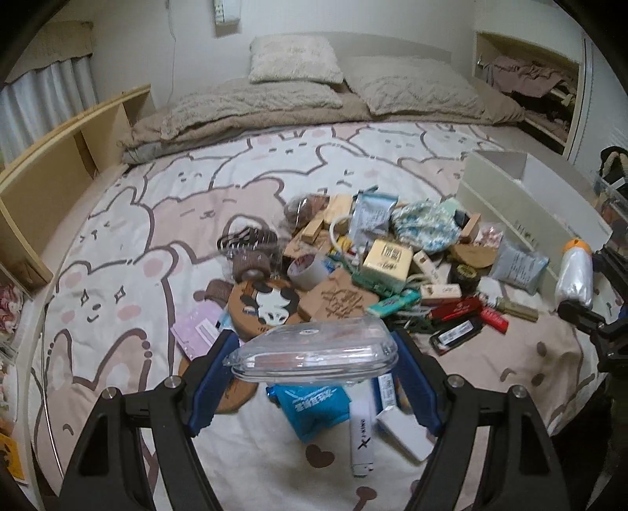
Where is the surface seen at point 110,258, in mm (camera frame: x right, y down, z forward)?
(-410, -22, 364)

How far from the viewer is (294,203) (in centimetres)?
38.6

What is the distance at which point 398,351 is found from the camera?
0.328ft

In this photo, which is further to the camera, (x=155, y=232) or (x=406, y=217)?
(x=155, y=232)

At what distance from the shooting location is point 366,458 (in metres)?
0.168

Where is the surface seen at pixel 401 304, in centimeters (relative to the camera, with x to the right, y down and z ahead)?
(10.0, 3.9, 25.4)

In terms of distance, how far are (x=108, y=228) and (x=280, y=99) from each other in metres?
0.701

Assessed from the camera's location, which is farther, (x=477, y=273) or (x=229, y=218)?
(x=229, y=218)

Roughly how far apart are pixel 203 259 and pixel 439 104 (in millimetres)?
1092

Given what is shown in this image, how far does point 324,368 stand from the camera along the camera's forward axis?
90 mm

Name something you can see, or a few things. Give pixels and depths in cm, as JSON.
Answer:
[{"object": "bedspread", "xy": [137, 244], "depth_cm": 39.4}]

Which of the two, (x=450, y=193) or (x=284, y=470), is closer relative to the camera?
(x=284, y=470)

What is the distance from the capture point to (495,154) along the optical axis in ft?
1.184

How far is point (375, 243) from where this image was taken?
0.300 m

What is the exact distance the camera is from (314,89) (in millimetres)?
745

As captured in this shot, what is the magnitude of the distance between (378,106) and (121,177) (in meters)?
0.983

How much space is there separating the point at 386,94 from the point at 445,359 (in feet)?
3.126

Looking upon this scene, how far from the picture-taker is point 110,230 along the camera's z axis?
0.420m
